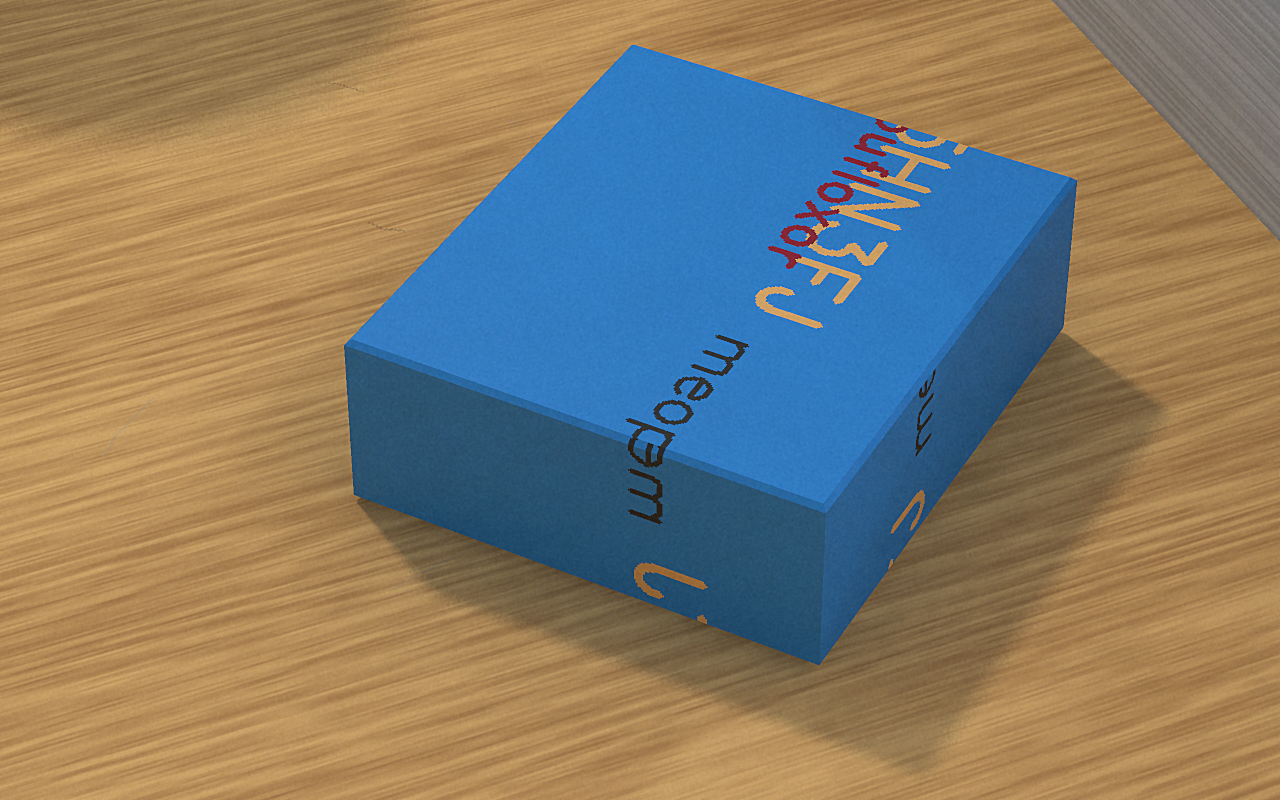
Say whether the spot at (x=794, y=68) sits closer to the lens than the spot at (x=762, y=306) does. Format: JSON
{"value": false}
What's the spatial distance between the spot at (x=975, y=509) and the box located at (x=713, y=347) in centimeters? Format: JSON
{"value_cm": 5}
What's the distance from my viewpoint to the box located at (x=713, y=347) in centimeters? Format: JSON
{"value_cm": 51}
Estimate depth: the spot at (x=975, y=509). In centimeters, please. Format: JSON
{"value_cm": 52}
